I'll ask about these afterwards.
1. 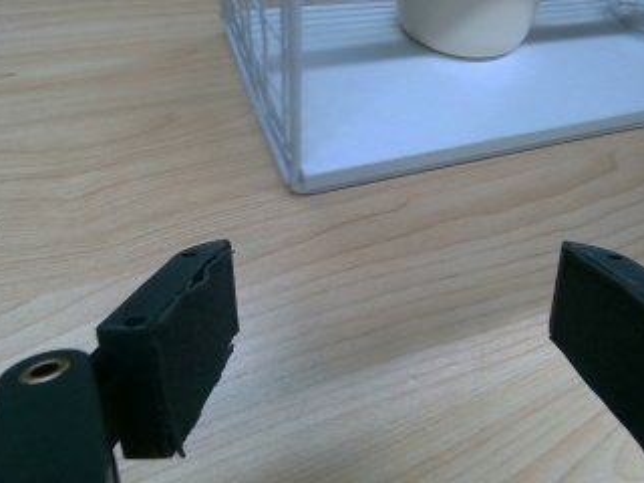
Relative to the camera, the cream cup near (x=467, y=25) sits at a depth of 239 mm.
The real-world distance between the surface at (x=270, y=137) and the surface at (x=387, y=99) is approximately 65 mm.
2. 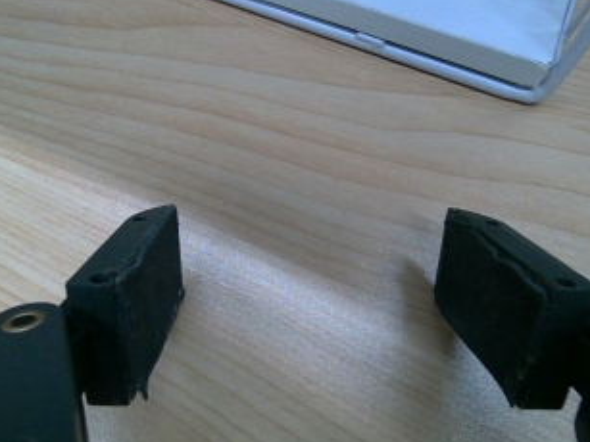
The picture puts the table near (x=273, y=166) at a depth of 124 mm.
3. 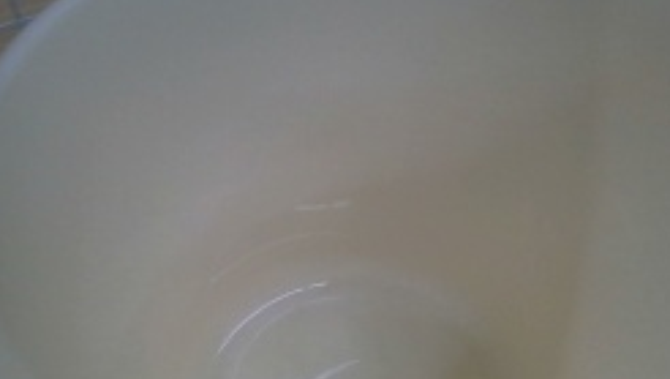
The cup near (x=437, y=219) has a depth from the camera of 129 mm.
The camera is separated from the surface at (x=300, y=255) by 133 mm.
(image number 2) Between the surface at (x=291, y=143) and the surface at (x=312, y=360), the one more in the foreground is the surface at (x=312, y=360).
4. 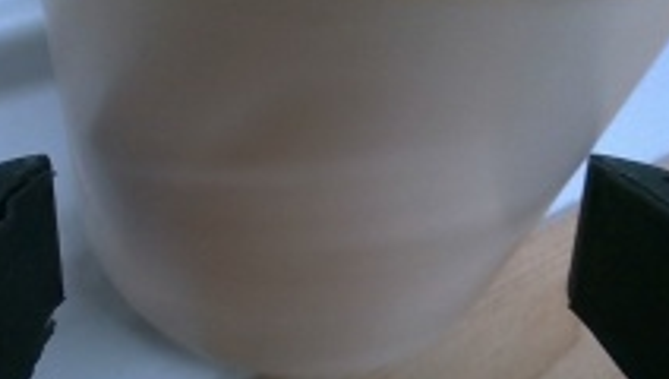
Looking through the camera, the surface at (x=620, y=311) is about 91 mm away.
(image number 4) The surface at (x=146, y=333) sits 125 mm from the camera.
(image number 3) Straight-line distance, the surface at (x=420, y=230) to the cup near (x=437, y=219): 5 mm.
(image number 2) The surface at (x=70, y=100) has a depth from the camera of 133 mm.
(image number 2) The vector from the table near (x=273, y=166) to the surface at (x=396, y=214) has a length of 38 mm.
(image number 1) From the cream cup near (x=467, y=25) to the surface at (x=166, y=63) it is 176 mm.
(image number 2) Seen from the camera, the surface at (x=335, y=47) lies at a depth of 150 mm.
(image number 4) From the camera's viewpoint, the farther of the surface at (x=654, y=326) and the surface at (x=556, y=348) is the surface at (x=556, y=348).
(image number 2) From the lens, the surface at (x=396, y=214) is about 118 mm away.
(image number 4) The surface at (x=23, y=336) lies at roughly 80 mm from the camera.
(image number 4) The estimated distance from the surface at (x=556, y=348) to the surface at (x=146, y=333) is 89 mm.
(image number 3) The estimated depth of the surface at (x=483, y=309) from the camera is 128 mm.
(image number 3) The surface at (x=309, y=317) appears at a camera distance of 130 mm.
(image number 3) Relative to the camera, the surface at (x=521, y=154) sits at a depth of 111 mm.
